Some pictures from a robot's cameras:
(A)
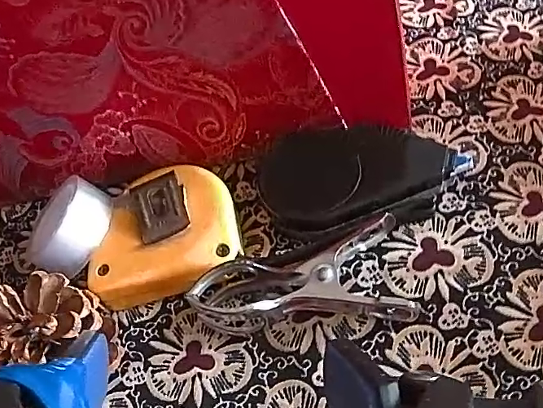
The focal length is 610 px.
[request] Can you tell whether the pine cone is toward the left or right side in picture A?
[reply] left
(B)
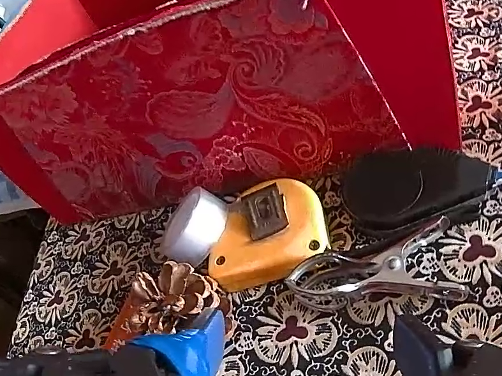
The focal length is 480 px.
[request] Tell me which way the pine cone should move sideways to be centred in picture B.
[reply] right
